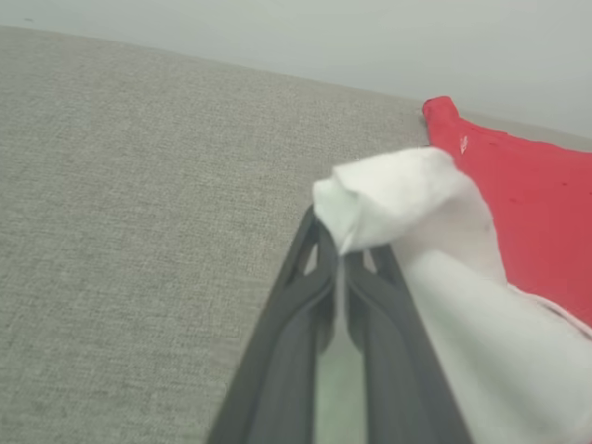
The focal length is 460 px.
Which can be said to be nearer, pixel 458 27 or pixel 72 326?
pixel 72 326

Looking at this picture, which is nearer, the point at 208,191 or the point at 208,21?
the point at 208,191

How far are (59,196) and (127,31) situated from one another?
409mm

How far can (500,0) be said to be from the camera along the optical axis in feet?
1.637

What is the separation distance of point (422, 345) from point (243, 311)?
142mm

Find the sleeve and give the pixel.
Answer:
(469, 300)

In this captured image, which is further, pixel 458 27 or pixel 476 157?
pixel 458 27

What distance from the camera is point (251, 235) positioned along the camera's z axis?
23.7 cm

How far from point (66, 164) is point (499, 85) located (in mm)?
523

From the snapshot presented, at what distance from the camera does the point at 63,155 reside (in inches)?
10.41

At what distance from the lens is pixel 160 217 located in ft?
0.779

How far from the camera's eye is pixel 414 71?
1.860ft

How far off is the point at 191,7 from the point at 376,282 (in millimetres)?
554

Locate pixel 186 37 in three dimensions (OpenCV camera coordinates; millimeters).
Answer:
(-137, -231, 569)

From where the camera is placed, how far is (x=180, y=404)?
0.572ft

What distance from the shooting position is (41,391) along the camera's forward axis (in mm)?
173

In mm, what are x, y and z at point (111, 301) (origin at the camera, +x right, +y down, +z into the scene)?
(-75, 32, 200)

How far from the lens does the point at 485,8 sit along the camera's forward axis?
19.98 inches
